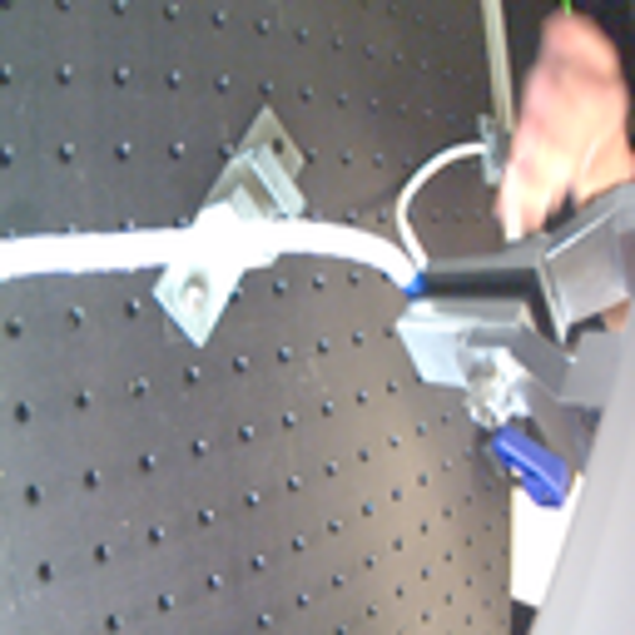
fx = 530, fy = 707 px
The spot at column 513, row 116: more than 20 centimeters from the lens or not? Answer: yes
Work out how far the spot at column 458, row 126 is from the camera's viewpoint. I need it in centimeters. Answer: about 34.7 centimeters
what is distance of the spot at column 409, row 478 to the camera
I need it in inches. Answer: about 12.4 inches
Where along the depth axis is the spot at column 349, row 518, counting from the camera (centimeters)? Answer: about 28.4 centimeters
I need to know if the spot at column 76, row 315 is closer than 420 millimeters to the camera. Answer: yes
